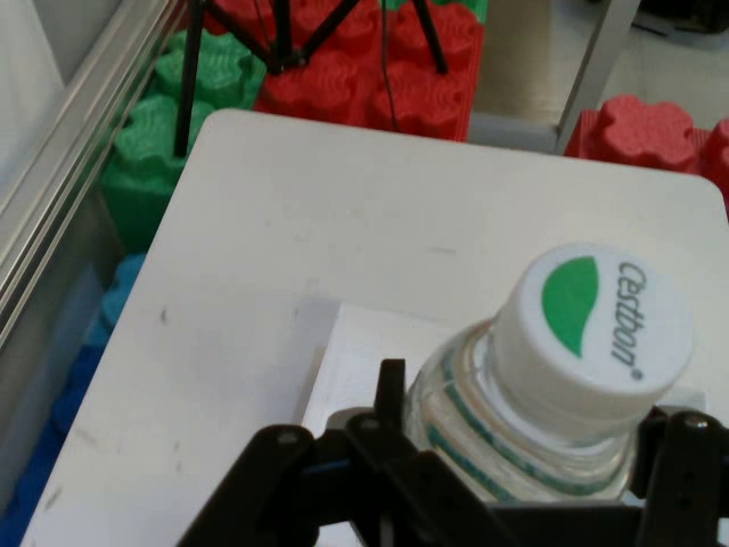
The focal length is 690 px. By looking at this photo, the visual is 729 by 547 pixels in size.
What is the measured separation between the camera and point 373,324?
0.624 metres

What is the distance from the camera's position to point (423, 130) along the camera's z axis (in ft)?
3.331

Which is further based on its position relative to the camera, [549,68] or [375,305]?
[549,68]

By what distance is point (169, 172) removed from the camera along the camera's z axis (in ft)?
2.891

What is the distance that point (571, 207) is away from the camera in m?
0.765

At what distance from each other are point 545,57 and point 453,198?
1106mm

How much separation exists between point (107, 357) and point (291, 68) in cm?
56.4

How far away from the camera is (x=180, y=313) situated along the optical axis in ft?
2.150

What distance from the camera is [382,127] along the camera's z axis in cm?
102.9

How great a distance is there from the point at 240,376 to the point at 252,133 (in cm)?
33.1

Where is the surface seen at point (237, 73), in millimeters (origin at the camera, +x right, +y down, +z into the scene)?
(-186, -291, 1009)

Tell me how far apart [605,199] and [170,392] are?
507 millimetres

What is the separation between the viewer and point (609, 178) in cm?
79.8

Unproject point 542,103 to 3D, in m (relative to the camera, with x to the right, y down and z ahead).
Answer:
(0.411, -0.394, 1.606)

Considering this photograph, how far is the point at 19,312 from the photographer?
26.67 inches

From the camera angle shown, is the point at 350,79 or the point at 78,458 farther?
the point at 350,79

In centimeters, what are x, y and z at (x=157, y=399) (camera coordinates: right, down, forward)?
(-18.0, 11.0, 60.0)

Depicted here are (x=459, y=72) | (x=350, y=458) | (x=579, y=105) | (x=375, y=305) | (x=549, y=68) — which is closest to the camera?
(x=350, y=458)

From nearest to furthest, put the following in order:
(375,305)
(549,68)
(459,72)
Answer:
(375,305), (459,72), (549,68)

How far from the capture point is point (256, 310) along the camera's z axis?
0.662m

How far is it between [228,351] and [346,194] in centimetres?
23.3

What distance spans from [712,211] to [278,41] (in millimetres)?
603

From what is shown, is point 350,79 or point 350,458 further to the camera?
point 350,79
